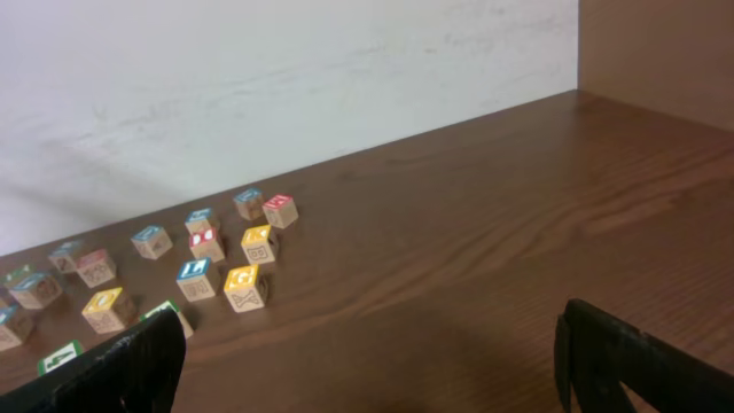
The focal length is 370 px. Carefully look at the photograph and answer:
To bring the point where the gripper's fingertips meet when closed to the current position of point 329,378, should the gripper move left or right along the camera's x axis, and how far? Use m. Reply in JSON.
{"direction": "left", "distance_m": 0.025}

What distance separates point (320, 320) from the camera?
329 millimetres

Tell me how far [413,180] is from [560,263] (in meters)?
0.23

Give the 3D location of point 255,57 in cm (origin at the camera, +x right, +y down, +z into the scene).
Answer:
(-15.5, -21.0, 53.1)

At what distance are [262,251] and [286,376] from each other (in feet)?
0.51

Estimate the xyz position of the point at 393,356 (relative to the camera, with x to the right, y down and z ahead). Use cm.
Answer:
(2.3, 11.5, 28.3)

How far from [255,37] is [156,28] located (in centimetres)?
12.6

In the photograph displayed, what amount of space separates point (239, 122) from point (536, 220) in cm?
43.4

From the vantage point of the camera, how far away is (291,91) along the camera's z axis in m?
0.56

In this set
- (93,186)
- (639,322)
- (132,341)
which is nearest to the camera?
(132,341)

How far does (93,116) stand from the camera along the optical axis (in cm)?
51.5

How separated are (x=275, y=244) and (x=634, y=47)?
58.5 cm

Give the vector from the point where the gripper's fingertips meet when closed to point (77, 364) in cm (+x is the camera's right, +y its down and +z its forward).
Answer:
(-5.1, -0.6, -2.8)

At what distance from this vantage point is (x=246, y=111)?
56.1cm

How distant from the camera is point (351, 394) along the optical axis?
0.26 metres

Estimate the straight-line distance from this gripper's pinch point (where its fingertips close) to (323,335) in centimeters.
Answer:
23.3

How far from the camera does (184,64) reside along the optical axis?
51.4 centimetres

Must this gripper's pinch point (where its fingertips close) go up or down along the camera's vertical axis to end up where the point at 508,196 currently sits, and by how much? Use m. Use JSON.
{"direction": "up", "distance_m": 0.044}

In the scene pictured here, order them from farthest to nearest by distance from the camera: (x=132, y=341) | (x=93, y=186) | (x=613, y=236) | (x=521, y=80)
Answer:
(x=521, y=80), (x=93, y=186), (x=613, y=236), (x=132, y=341)

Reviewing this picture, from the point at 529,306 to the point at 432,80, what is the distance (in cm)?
42.3

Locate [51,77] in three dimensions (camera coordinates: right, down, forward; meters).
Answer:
(-0.410, -0.167, 0.484)

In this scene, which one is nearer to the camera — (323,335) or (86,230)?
(323,335)

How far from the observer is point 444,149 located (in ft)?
1.89

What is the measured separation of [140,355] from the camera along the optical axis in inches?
3.02

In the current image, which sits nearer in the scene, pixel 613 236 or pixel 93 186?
pixel 613 236

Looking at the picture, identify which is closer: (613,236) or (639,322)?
(639,322)

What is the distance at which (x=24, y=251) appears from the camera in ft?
1.86
